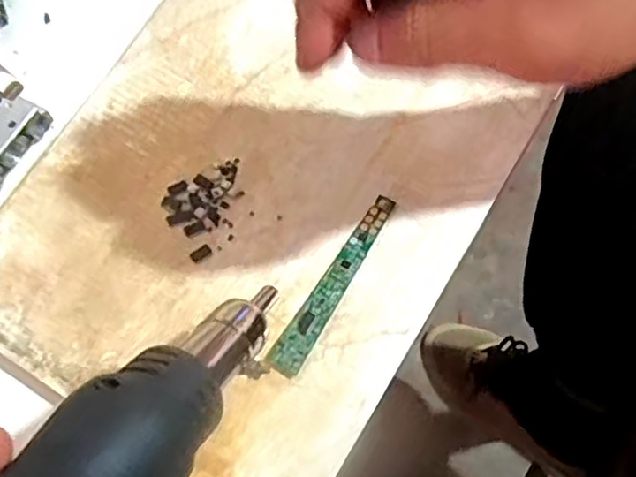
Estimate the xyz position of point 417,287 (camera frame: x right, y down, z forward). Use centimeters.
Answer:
(4.8, 2.4, 32.0)

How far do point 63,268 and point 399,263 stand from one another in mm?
165

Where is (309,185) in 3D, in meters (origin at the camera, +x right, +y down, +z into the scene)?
(-0.004, -0.028, 0.342)

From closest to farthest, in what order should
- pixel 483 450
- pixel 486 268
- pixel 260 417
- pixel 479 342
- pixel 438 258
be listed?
1. pixel 260 417
2. pixel 438 258
3. pixel 479 342
4. pixel 483 450
5. pixel 486 268

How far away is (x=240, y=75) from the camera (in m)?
0.368

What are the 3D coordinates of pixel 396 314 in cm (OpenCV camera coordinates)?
(3.7, 3.6, 31.3)

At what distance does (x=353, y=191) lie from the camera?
0.340 metres

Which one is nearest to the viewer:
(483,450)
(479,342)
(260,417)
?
(260,417)

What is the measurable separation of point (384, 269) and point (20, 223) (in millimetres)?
183

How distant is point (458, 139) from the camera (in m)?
0.343

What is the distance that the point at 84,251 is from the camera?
326mm

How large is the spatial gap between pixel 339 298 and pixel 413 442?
699 mm

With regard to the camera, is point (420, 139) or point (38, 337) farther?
point (420, 139)

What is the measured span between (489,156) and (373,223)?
0.232ft

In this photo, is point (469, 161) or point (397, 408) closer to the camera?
point (469, 161)

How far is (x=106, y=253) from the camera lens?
0.325 meters

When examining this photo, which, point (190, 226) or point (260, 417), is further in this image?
point (190, 226)

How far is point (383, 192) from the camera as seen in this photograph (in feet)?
1.116

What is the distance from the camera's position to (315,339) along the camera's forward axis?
12.04 inches

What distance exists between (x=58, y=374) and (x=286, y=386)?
10.4 cm

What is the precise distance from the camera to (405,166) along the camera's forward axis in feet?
1.125

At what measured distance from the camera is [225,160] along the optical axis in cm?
34.6

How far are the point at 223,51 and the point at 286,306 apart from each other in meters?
0.156
